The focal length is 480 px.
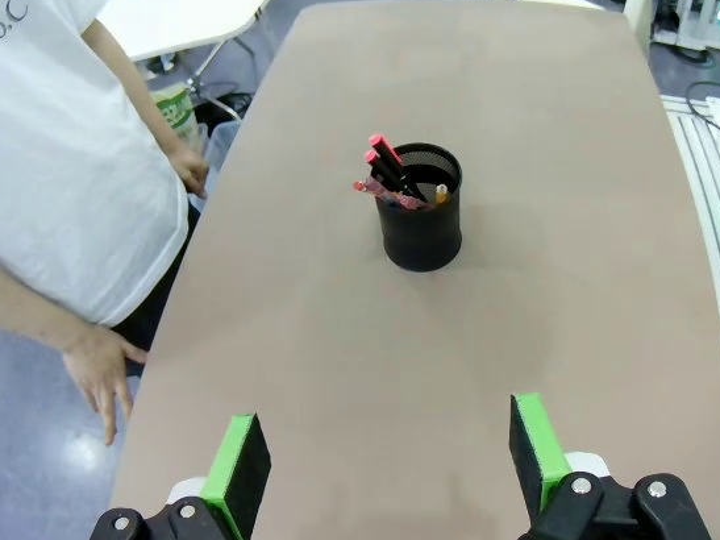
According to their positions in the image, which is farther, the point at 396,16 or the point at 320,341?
the point at 396,16

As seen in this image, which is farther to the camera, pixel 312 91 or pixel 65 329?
pixel 312 91

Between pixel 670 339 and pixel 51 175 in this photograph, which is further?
pixel 51 175

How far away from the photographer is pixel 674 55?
1.949m

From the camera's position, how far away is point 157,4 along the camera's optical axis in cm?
102.0

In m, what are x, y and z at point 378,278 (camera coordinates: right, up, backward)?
(0.019, -0.009, -0.487)

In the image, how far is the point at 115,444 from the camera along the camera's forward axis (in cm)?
143.5

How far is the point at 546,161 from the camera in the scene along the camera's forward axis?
0.529 m

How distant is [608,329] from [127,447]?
1.639 feet

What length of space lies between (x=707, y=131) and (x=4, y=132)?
41.60 inches

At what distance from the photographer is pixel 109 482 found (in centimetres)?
136.7

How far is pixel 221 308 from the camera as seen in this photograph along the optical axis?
50.1 cm

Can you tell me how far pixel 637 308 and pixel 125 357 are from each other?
67.2 cm

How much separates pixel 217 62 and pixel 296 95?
2140 millimetres

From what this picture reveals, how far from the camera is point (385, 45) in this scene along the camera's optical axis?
705 mm

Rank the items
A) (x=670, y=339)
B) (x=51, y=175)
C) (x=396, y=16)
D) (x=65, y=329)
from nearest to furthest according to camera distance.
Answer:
(x=670, y=339)
(x=51, y=175)
(x=65, y=329)
(x=396, y=16)

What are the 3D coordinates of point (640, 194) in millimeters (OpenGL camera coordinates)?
(324, 90, -484)

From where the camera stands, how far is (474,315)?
17.56 inches

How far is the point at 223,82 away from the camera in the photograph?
2337 mm

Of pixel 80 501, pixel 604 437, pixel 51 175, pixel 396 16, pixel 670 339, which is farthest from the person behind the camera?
pixel 80 501

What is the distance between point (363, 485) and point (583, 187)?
0.396 metres

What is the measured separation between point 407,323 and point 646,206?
0.308 meters

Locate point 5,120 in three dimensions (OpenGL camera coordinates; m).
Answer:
(-0.387, 0.165, -0.401)
